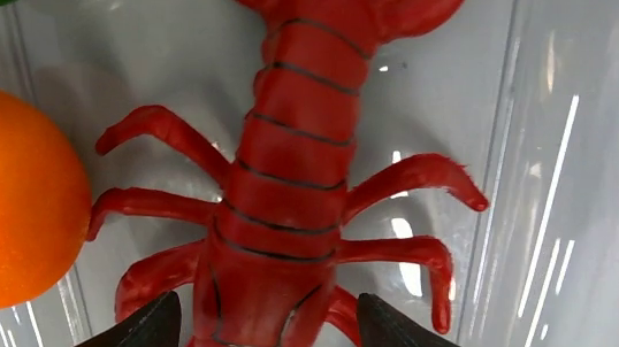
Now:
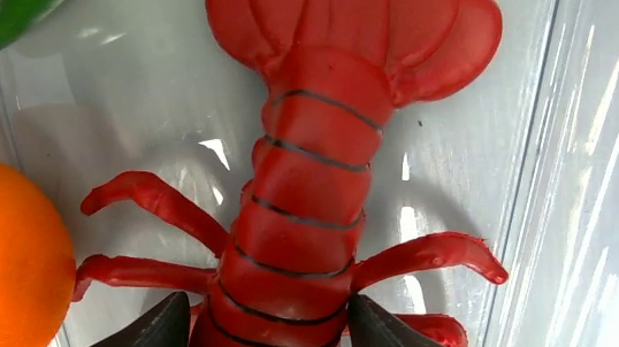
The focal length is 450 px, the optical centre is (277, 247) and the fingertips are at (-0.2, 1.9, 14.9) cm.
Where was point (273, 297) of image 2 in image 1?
[274, 207]
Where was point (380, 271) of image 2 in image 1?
[370, 196]
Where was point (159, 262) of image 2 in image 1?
[169, 194]
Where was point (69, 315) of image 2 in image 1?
[82, 255]
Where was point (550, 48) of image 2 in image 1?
out of view
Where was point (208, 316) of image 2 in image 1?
[214, 233]
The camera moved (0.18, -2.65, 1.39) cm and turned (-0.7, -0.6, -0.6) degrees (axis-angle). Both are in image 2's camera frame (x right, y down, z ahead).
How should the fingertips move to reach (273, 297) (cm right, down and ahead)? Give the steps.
In image 1: (274, 207)
Lens distortion: small
Without the rotation = (274, 207) rotated by (0.7, 0.6, 0.6) degrees = (279, 201)
Disparity in y = 201 - 297 = -96 px
Pixels from centre = 201 - 247 = -46 px
Depth = (focal length × move down - pixels from centre × move ahead) / disparity = (450 × (-2.65) - (-46) × 1.39) / (-96) = (-1192.5 - (-63.94)) / (-96) = -1128.56 / (-96) = 11.8 cm
Right of the camera = (x - centre x) × depth / focal length = (273 - 277) × 11.8 / 450 = -0.1 cm
Down from the camera = (y - centre y) × depth / focal length = (297 - 247) × 11.8 / 450 = 1.3 cm
Offset = (right, down, depth) - fingertips = (-0.1, 1.3, 11.8) - (-0.2, 1.9, 14.9) = (0.1, -0.6, -3.1) cm
Would the fingertips close on that exact spot? no
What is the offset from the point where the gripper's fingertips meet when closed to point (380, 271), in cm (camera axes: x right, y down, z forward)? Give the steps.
In image 1: (370, 196)
Lens distortion: small
Without the rotation = (370, 196) rotated by (0.7, 0.6, 0.6) degrees = (376, 191)
Disparity in y = 191 - 271 = -80 px
Pixels from centre = 191 - 247 = -56 px
Depth = (focal length × move down - pixels from centre × move ahead) / disparity = (450 × (-2.65) - (-56) × 1.39) / (-80) = (-1192.5 - (-77.84)) / (-80) = -1114.66 / (-80) = 13.9 cm
Right of the camera = (x - centre x) × depth / focal length = (380 - 277) × 13.9 / 450 = 3.2 cm
Down from the camera = (y - centre y) × depth / focal length = (271 - 247) × 13.9 / 450 = 0.7 cm
Offset = (right, down, depth) - fingertips = (3.2, 0.7, 13.9) - (-0.2, 1.9, 14.9) = (3.4, -1.2, -1.0) cm
Would the fingertips close on that exact spot? maybe
